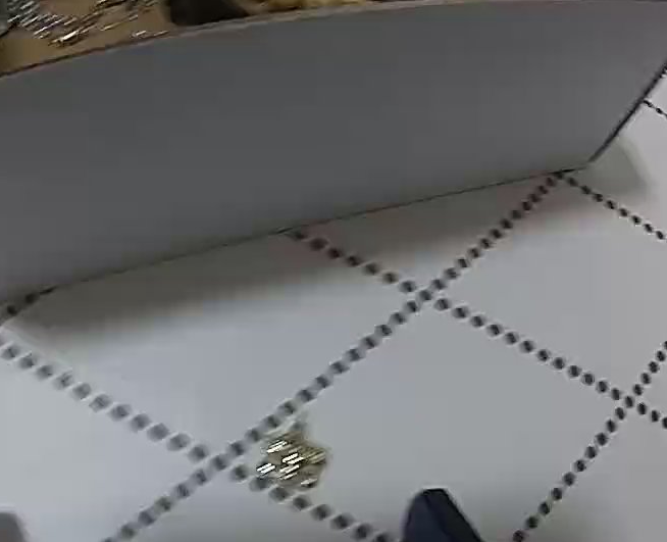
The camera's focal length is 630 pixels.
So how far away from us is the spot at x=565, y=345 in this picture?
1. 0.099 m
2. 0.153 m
2.
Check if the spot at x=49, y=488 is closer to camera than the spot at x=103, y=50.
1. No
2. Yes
1.
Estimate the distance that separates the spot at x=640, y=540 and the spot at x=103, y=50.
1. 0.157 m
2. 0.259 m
1.
